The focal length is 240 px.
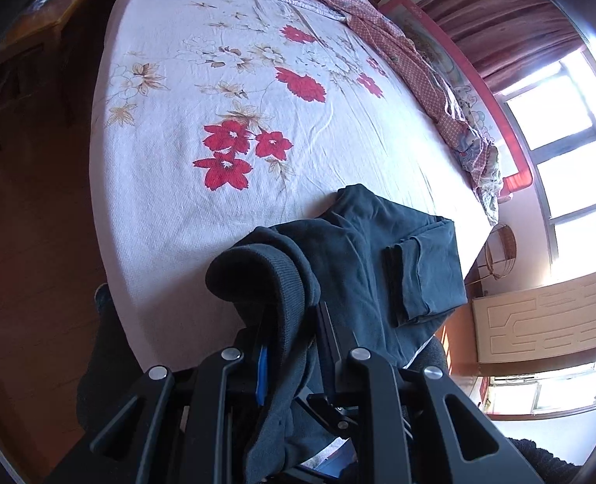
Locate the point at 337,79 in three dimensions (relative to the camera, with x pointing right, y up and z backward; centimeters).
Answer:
(8.8, 35.4, -43.1)

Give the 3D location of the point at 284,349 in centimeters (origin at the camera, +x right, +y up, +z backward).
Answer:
(-0.5, -4.2, -8.8)

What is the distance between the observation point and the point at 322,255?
0.233m

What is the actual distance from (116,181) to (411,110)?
2.750ft

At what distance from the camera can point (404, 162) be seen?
0.476m

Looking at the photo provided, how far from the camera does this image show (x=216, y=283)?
133 millimetres

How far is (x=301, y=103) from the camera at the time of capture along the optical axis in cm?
32.7

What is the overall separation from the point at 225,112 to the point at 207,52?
13.8 cm

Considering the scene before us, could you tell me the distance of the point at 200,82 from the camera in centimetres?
23.5

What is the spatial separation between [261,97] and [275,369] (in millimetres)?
323

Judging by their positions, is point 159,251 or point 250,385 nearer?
point 250,385

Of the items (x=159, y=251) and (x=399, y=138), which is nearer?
(x=159, y=251)

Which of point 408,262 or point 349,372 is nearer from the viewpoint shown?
point 349,372

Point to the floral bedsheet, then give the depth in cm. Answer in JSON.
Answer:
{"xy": [214, 87], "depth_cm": 24.6}

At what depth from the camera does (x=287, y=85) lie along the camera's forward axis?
32.4 centimetres

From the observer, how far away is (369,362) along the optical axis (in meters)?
0.069

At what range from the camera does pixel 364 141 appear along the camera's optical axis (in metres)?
0.398

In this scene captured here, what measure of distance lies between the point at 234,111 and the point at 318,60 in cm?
31.5
